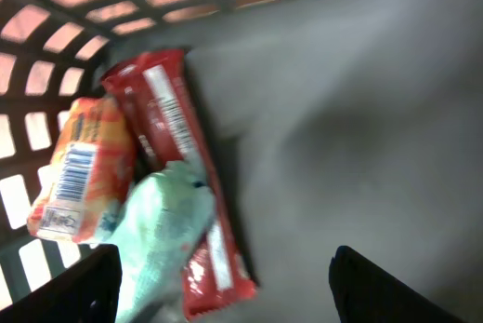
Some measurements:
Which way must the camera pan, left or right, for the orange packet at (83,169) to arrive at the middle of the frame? left
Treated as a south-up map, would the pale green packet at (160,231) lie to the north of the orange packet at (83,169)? yes
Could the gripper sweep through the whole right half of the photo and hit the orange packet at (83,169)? no
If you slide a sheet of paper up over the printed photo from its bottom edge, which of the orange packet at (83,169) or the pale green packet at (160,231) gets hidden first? the pale green packet
